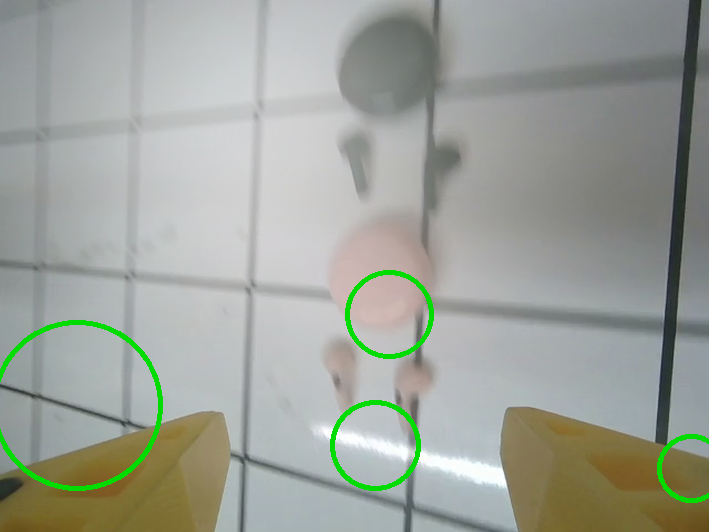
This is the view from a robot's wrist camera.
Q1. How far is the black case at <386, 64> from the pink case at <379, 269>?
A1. 92 mm

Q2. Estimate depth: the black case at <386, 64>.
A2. 195 mm

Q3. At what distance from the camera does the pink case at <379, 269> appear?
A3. 198 mm

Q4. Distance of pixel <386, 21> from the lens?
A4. 197 mm

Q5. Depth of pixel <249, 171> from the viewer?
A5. 249 mm

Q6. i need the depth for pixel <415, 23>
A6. 192 mm

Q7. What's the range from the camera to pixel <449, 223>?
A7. 203 mm

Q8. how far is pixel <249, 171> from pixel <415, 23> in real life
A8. 116 mm

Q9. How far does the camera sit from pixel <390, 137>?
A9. 214 mm

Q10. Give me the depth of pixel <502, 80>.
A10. 192 mm

